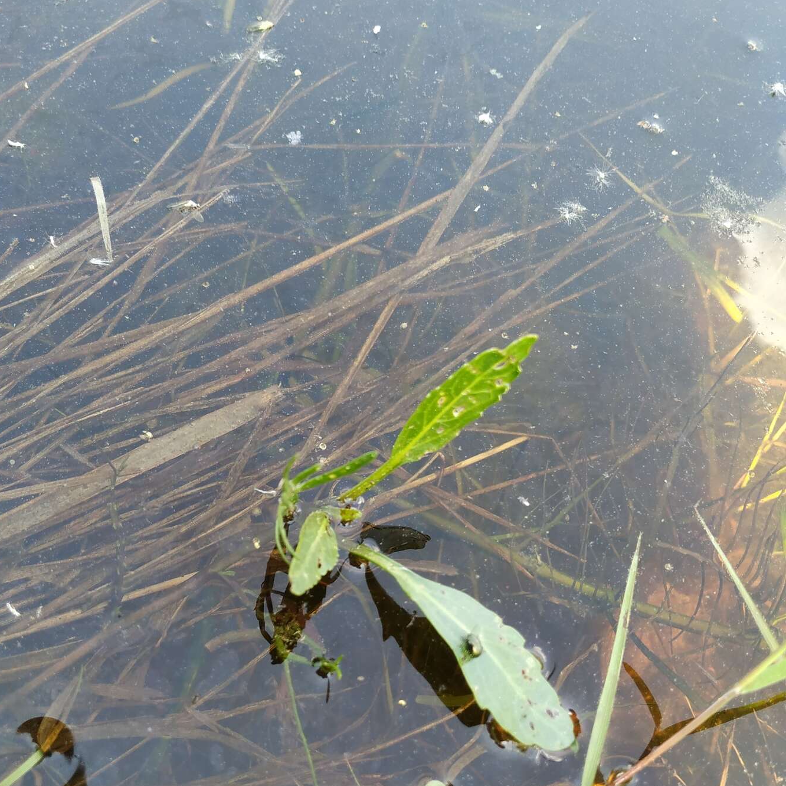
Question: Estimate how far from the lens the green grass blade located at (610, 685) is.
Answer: 30.7 cm

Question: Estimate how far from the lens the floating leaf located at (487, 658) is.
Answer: 30.0 cm

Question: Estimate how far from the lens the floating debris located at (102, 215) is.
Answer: 39.0 cm

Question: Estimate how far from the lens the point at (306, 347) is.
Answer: 37.1 cm

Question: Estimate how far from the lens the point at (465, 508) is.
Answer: 34.6 cm

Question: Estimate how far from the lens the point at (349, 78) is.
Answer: 43.9 cm

